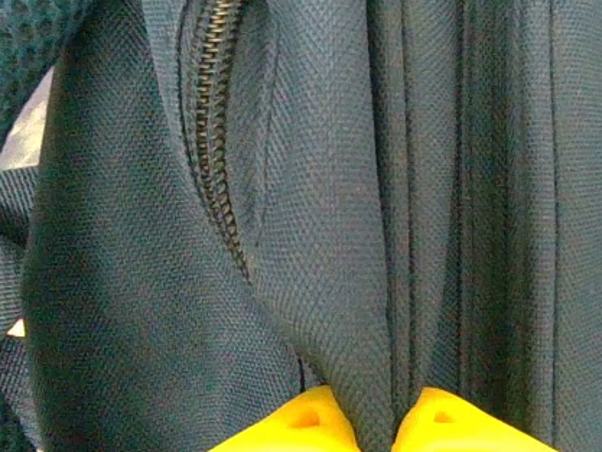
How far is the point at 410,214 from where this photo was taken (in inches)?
3.56

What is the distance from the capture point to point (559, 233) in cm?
9.8

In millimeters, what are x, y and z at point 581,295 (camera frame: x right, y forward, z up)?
(53, 101, -13)

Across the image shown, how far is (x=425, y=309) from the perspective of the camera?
89 mm

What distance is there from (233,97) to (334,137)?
2.1 centimetres

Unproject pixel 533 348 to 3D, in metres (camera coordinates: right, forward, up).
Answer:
(0.042, 0.099, -0.022)

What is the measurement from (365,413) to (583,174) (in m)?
0.06

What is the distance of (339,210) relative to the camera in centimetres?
8.1

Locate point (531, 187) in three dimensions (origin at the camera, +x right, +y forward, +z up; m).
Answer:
(0.042, 0.098, 0.007)

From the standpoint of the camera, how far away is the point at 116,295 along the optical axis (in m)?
0.12

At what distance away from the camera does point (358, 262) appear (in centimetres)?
8.0

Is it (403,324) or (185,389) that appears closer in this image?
(403,324)

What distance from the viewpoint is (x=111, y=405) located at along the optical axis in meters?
0.12

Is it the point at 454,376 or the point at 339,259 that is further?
the point at 454,376

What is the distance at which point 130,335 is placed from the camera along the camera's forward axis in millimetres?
118

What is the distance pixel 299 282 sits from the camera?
81 mm

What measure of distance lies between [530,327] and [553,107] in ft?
0.13

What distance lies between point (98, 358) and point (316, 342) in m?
0.06

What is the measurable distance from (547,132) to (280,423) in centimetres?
6.7

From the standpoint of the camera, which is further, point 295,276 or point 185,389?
point 185,389

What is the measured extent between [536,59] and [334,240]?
0.05 m
